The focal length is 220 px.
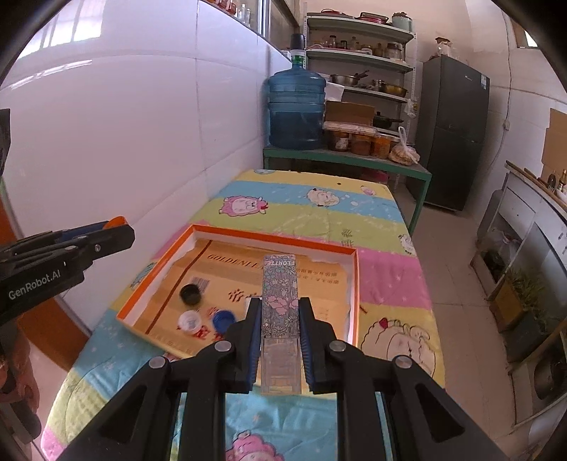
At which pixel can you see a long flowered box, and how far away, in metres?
(280, 301), 0.114 metres

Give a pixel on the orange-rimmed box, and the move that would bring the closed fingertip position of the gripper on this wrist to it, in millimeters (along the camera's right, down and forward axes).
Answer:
(275,239), offset (-11, -50, 237)

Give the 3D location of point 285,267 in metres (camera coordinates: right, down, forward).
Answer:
(0.002, 0.011, 0.127)

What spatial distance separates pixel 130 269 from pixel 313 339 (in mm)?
368

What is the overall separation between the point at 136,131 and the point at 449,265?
1.60 metres

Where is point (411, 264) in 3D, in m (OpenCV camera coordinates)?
(0.247, 0.031, 0.360)

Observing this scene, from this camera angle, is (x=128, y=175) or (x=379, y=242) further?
(x=379, y=242)

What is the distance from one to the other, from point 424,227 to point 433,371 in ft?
5.19

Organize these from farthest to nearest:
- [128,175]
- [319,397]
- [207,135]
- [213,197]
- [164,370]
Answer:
[213,197] > [207,135] > [128,175] > [319,397] > [164,370]

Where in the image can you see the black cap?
(190,294)

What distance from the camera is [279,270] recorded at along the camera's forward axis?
0.13m

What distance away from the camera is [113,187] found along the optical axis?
0.26 metres

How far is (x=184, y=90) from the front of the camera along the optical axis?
1.145ft

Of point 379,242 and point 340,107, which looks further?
point 340,107

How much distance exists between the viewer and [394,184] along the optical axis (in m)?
1.94

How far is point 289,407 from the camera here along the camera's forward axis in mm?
184

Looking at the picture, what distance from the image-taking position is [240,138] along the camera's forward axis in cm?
68.4

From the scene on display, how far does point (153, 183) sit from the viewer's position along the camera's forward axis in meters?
0.35

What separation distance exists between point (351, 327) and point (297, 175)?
559mm

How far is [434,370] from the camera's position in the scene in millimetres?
197
